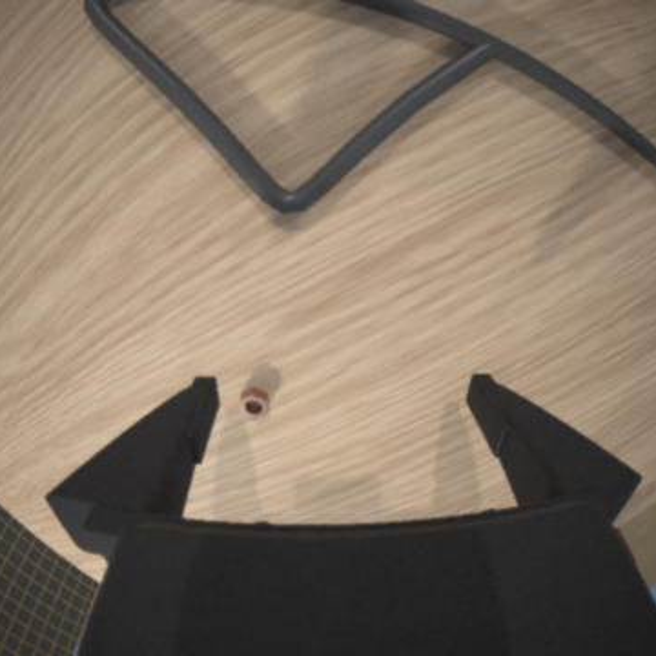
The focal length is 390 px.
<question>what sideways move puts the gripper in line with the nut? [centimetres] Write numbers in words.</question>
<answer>left by three centimetres</answer>
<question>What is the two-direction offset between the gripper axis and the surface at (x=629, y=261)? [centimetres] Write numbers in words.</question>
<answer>right by eleven centimetres; up by four centimetres</answer>
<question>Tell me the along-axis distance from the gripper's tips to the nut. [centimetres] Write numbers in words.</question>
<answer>two centimetres</answer>
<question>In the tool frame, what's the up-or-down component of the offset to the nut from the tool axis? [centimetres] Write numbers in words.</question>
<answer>down by two centimetres</answer>
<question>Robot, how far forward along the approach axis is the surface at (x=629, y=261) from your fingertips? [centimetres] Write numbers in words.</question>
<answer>two centimetres</answer>
